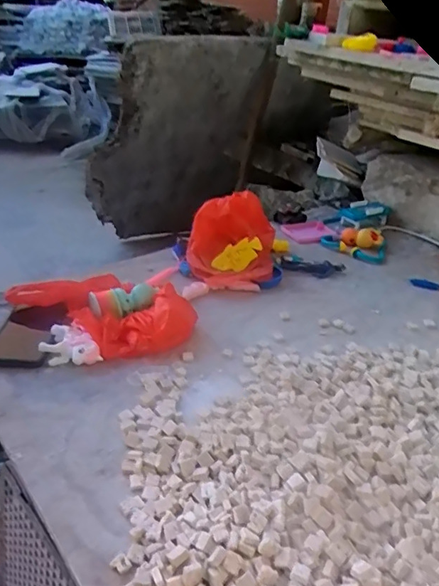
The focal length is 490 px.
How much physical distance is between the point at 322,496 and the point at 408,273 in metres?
0.611

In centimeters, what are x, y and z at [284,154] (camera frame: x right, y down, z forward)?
(19.7, -41.9, 148.7)

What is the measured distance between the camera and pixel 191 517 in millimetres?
477

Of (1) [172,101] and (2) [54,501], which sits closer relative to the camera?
(2) [54,501]

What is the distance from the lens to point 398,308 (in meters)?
0.870

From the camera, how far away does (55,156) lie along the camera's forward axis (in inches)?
94.14

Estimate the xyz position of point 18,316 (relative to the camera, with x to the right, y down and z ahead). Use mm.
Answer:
(-330, 39, 795)

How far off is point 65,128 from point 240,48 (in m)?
1.628

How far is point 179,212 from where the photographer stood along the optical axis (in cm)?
190.8

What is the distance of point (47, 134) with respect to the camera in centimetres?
251.0

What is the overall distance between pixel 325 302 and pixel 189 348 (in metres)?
0.279

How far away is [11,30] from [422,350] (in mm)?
2015

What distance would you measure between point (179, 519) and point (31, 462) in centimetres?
19.5

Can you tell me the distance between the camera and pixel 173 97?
128.6cm

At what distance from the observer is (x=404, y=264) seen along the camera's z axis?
3.327 feet

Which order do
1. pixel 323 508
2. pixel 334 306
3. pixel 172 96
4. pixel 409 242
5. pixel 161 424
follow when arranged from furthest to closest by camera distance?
1. pixel 172 96
2. pixel 409 242
3. pixel 334 306
4. pixel 161 424
5. pixel 323 508

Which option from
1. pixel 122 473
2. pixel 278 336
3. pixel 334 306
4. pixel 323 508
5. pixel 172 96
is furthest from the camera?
pixel 172 96

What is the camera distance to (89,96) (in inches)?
98.92

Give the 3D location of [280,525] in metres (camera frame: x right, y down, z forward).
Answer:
(0.058, 0.221, 0.464)

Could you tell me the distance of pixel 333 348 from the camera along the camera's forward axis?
76.0cm

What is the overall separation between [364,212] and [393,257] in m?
0.125

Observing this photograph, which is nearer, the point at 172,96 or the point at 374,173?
the point at 374,173

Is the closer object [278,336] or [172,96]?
[278,336]
